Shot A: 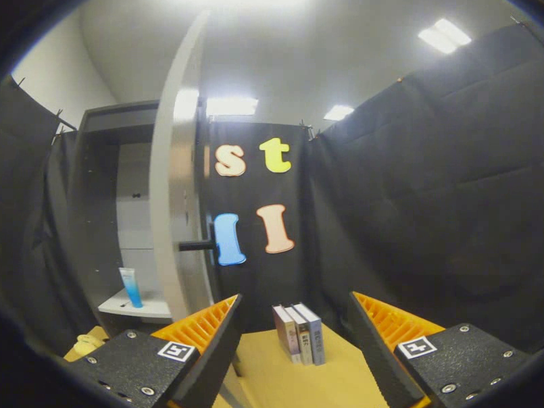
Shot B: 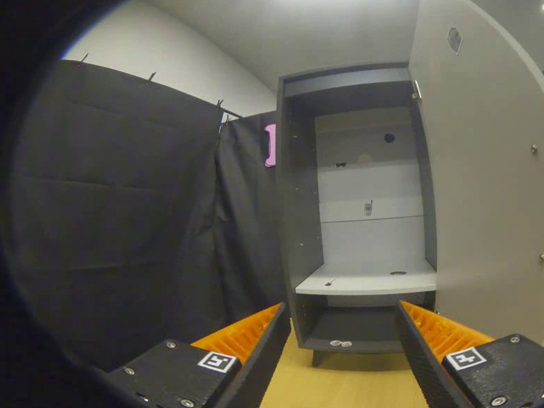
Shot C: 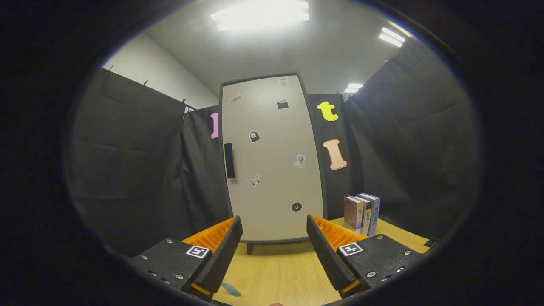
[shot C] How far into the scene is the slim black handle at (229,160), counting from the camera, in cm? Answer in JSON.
{"value_cm": 47.7}
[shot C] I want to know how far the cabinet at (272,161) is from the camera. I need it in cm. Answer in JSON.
{"value_cm": 47.2}
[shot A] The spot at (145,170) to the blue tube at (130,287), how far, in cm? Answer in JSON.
{"value_cm": 45.9}
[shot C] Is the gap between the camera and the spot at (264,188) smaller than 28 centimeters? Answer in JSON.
{"value": false}
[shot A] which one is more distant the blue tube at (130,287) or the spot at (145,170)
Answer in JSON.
{"value": "spot at (145,170)"}
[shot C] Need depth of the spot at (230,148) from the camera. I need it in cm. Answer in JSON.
{"value_cm": 48.0}
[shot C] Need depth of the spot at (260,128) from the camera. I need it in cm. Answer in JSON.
{"value_cm": 48.6}
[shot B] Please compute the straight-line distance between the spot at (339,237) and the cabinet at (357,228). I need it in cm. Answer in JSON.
{"value_cm": 6.7}
